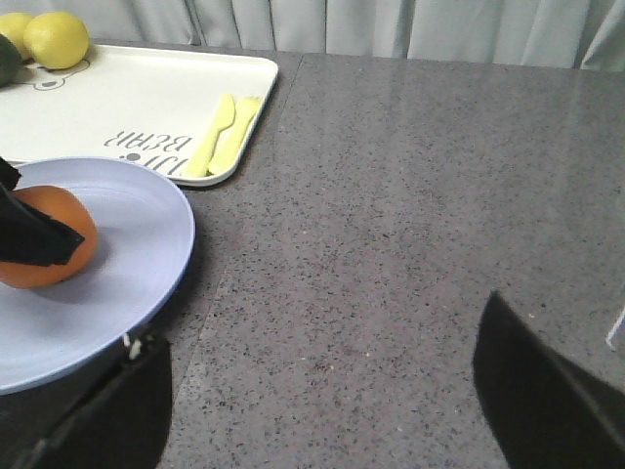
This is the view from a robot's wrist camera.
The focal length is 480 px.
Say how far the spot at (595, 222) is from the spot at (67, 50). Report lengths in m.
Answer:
Straight line: 0.605 meters.
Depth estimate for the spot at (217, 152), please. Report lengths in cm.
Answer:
Estimated at 47.6 centimeters.
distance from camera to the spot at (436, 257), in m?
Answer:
It's 0.383 meters away.
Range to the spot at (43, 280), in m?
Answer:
Roughly 0.329 meters.
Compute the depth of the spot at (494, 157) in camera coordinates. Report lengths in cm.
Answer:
About 48.7 centimeters.
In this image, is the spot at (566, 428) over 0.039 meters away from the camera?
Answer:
Yep.
